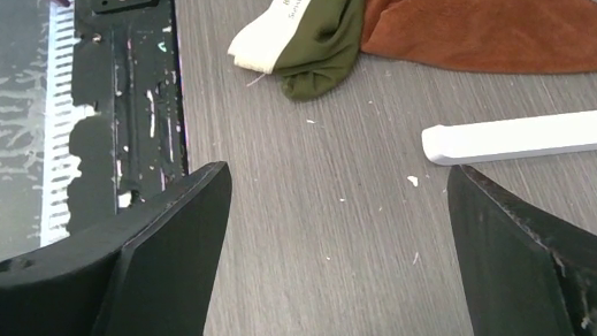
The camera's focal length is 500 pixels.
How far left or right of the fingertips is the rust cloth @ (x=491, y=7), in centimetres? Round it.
right by 14cm
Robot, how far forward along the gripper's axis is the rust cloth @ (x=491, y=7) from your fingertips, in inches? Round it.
11in
